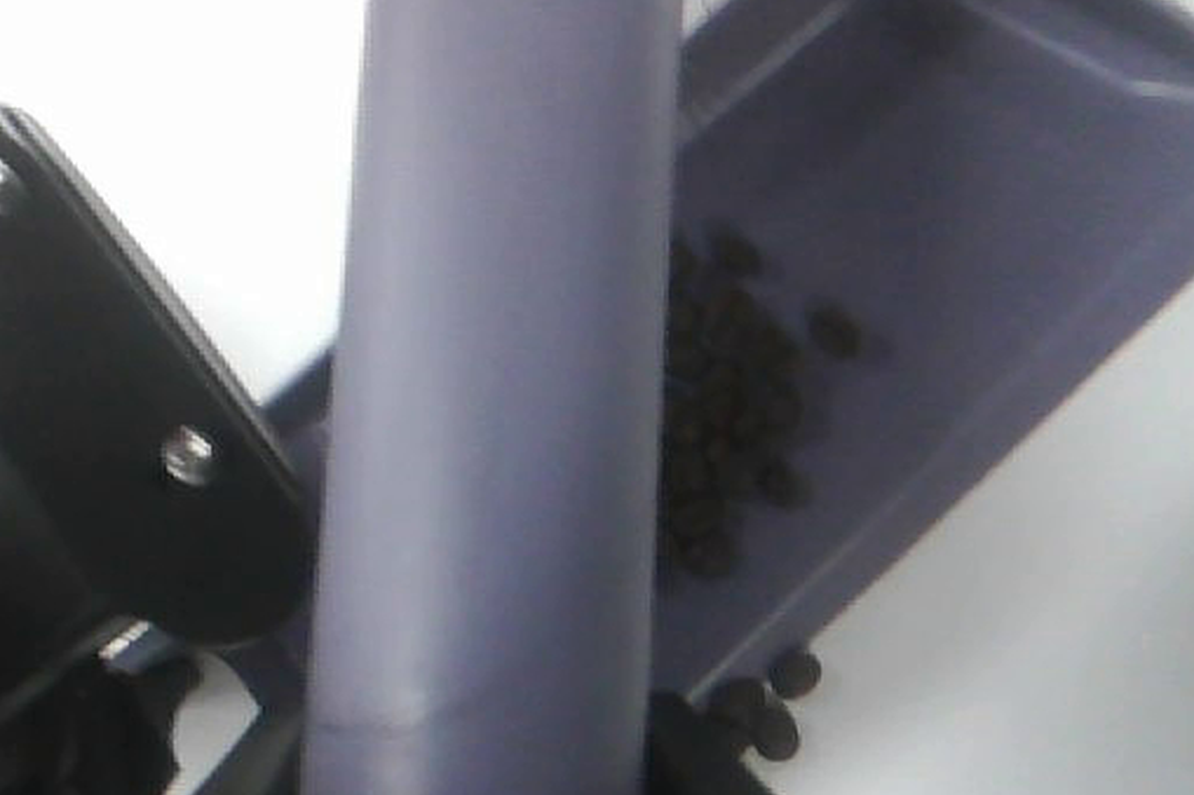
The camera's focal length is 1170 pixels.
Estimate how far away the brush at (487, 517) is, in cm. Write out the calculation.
Real span ≈ 2.8 cm
Opposite edges: (325, 507), (652, 528)
Span in pixels = √((652 − 325)² + (528 − 507)²) = 328 px
Depth = focal length × real span / span in pixels = 1170 × 2.8 / 328 = 10.0 cm
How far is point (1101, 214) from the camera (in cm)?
21.1
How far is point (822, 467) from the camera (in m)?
0.226
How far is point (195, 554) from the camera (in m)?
0.161
